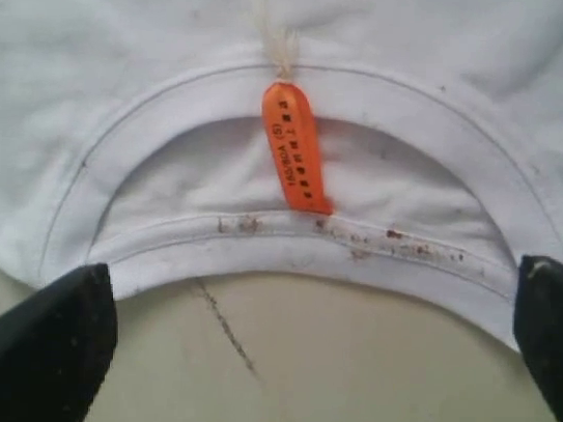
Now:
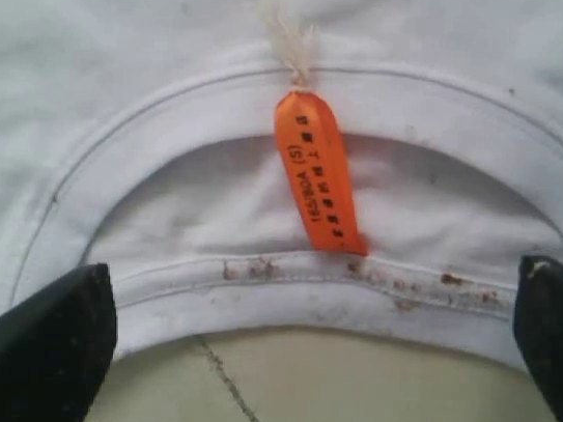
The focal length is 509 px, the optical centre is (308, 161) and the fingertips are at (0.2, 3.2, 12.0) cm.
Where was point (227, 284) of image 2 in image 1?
[220, 236]
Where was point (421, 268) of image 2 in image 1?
[371, 225]
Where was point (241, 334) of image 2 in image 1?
[231, 277]
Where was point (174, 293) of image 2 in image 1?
[178, 243]
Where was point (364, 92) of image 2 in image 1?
[332, 85]
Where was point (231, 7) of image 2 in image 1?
[230, 13]
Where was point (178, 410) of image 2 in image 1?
[180, 342]
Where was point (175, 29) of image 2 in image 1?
[185, 29]
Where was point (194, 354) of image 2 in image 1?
[194, 295]
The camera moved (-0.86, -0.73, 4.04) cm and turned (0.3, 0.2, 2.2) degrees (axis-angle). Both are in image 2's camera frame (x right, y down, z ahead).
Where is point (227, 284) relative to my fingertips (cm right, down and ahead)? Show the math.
In image 1: (220, 236)
Lens distortion: small
Corrected for the turn = (220, 236) rotated by (-0.3, -0.2, -2.2) degrees = (221, 242)
Shift in y = 242 - 284 = -42 px
Pixels from centre = 242 - 161 = 81 px
Depth = (focal length * move down - pixels from centre * move ahead) / shift = (509 * (-0.73) - 81 * 4.04) / (-42) = (-371.57 - 327.24) / (-42) = -698.81 / (-42) = 16.6 cm
Right of the camera = (x - centre x) * depth / focal length = (227 - 308) * 16.6 / 509 = -2.6 cm
Down from the camera = (y - centre y) * depth / focal length = (284 - 161) * 16.6 / 509 = 4.0 cm
Offset = (right, down, depth) - fingertips = (-2.6, 4.0, 16.6) - (0.2, 3.2, 12.0) = (-2.8, 0.8, 4.6) cm
Is that point where the fingertips would close? no
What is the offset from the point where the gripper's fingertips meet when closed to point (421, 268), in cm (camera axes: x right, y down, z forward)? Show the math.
In image 1: (371, 225)
Lens distortion: small
Corrected for the turn = (371, 225) rotated by (-0.3, -0.2, -2.2) degrees = (372, 225)
Shift in x = 372 - 421 = -49 px
Pixels from centre = 372 - 308 = 64 px
Depth = (focal length * move right - pixels from centre * move ahead) / shift = (509 * (-0.86) - 64 * 4.04) / (-49) = (-437.74 - 258.56) / (-49) = -696.3 / (-49) = 14.2 cm
Right of the camera = (x - centre x) * depth / focal length = (421 - 308) * 14.2 / 509 = 3.2 cm
Down from the camera = (y - centre y) * depth / focal length = (268 - 161) * 14.2 / 509 = 3.0 cm
Offset = (right, down, depth) - fingertips = (3.2, 3.0, 14.2) - (0.2, 3.2, 12.0) = (3.0, -0.2, 2.2) cm
Is that point where the fingertips would close? no
